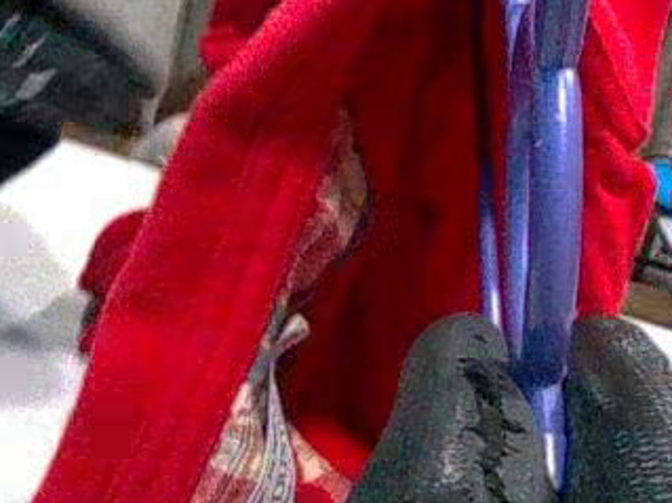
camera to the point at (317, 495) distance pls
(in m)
0.236
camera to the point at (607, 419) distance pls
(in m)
0.070
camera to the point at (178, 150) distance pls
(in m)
0.174
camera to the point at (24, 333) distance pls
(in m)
0.440
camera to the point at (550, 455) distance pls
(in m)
0.074
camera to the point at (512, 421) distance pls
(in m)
0.070
